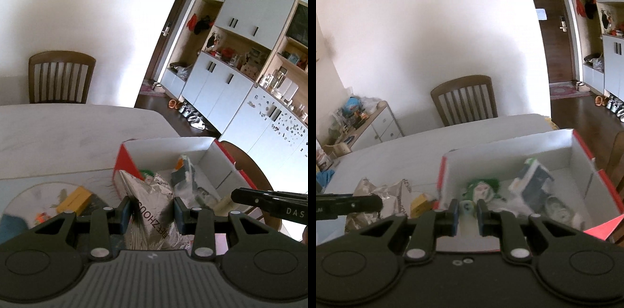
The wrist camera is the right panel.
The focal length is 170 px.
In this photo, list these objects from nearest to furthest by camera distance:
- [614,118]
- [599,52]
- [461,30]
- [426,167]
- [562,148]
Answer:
1. [562,148]
2. [426,167]
3. [461,30]
4. [614,118]
5. [599,52]

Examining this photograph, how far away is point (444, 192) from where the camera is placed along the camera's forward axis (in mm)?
287

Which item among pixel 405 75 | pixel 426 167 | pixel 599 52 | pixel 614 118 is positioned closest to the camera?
pixel 426 167

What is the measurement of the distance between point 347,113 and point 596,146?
2104mm

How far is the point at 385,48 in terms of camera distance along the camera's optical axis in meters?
1.010

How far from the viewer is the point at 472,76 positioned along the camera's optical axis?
1.130 m

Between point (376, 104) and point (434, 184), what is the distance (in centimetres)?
110.3

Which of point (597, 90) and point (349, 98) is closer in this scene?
point (349, 98)

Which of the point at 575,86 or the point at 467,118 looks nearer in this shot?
the point at 467,118

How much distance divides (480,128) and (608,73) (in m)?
2.126

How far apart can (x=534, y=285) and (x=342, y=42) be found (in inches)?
64.36

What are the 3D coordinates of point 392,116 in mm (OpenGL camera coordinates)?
(-627, 312, -1330)

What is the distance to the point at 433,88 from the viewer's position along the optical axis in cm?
122.7

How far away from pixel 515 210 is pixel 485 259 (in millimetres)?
261

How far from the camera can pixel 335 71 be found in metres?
1.038

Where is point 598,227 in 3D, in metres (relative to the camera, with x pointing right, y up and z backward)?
(0.179, -0.098, -0.181)

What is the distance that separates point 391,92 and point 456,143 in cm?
98.5

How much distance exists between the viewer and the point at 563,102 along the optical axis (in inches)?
79.08

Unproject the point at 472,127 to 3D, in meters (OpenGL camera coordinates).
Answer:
(0.010, 0.091, -0.616)

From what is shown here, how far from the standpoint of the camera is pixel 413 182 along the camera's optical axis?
0.479 m

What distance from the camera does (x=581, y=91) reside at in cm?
210.6

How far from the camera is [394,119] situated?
1365 millimetres

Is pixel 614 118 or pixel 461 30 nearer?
pixel 461 30
